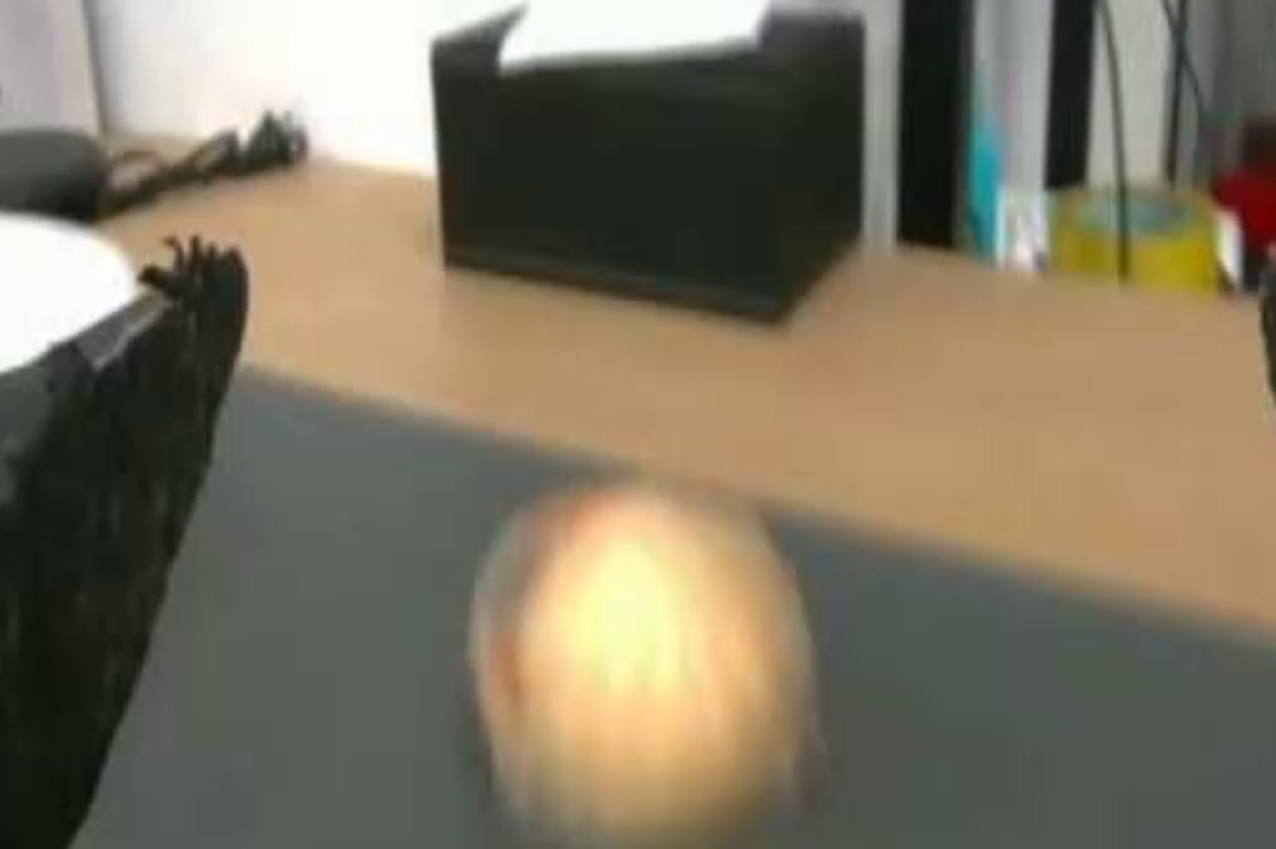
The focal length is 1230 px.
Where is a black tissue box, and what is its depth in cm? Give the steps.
Pixel: (654, 154)
Edge pixels: (433, 116), (862, 164)
Span in the image = √((862 - 433)² + (164 - 116)²) = 432 px
Actual span ≈ 22.7 cm
Distance from the camera = focal length × actual span / span in the image = 1230 × 22.7 / 432 = 64.6 cm
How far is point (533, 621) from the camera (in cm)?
31.3
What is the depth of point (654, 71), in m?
0.586
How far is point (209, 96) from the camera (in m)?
0.918
